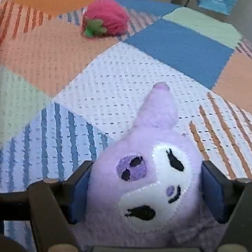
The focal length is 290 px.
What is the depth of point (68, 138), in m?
0.24
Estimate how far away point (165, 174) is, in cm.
13.1
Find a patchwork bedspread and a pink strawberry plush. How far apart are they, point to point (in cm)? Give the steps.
Patchwork bedspread: at (123, 78), depth: about 30.7 cm
Pink strawberry plush: at (103, 18), depth: about 32.6 cm
Gap across the image: about 7.7 cm
Depth gap = 32.6 - 30.7 = 1.9 cm
Straight-line distance = sqrt(gap across the image^2 + depth gap^2) = sqrt(7.7^2 + 1.9^2) = 7.9 cm
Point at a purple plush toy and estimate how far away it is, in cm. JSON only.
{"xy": [142, 171], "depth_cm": 13.2}
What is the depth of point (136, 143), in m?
0.14
